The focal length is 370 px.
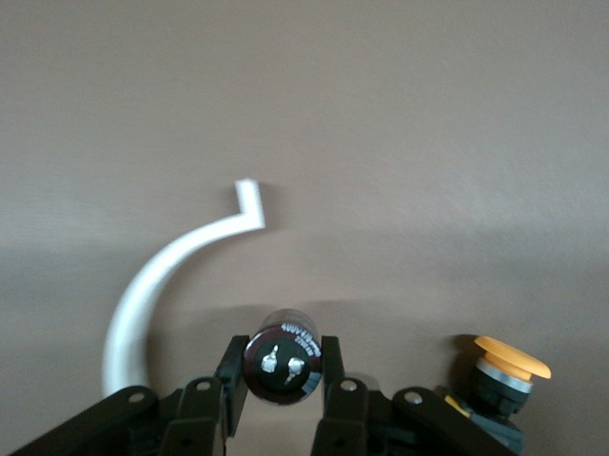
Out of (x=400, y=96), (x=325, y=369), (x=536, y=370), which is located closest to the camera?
(x=325, y=369)

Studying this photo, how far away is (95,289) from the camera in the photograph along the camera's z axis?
7.90 inches

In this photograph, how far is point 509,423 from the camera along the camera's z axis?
0.20 metres

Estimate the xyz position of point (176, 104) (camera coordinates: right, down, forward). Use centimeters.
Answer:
(-7.4, -7.3, 20.8)

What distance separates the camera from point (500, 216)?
0.722ft

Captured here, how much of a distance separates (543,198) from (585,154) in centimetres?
3.9

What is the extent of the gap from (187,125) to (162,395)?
151 millimetres

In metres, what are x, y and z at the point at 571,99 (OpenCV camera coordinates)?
(0.163, -0.082, 0.226)

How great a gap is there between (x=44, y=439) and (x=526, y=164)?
0.26 meters

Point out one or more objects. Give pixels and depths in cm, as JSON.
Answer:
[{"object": "capacitor", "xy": [281, 354], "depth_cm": 13.6}]

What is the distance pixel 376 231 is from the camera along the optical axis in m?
0.21

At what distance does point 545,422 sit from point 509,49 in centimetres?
22.6

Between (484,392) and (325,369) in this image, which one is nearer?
(325,369)

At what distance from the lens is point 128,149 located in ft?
0.67

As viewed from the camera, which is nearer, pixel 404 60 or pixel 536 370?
pixel 536 370

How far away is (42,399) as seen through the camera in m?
0.20

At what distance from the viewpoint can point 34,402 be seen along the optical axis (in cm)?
19.6

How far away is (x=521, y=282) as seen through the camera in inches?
8.64
